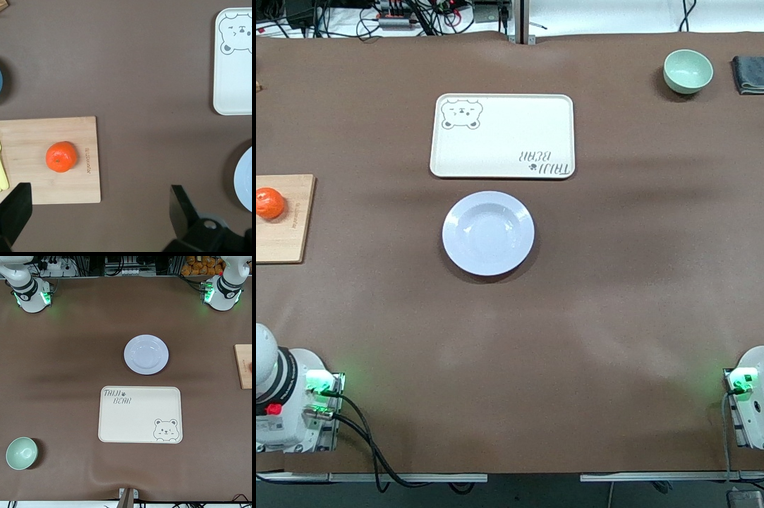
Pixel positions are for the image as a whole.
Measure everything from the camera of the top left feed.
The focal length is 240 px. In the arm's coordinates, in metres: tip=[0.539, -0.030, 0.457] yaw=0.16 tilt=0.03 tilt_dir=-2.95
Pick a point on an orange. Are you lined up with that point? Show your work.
Orange: pixel (61, 157)
Spot straight below the gripper: (117, 117)
Error right in the image ≈ -0.134 m
Error up in the image ≈ -0.088 m
Image right, in the arm's axes = (cos(yaw), sin(yaw)) = (cos(0.16), sin(0.16)) = (0.987, 0.159)
Image up, in the arm's axes = (-sin(yaw), cos(yaw)) = (-0.159, 0.987)
Move = error right * image right + error up * image up = -0.134 * (0.987, 0.159) + (-0.088) * (-0.159, 0.987) = (-0.118, -0.108) m
Target = tip + move = (0.539, -0.030) + (-0.118, -0.108) = (0.421, -0.138) m
Distance to move = sqrt((-0.118)^2 + (-0.108)^2) = 0.160 m
Lined up (within 0.02 m)? 0.160 >= 0.02, so no
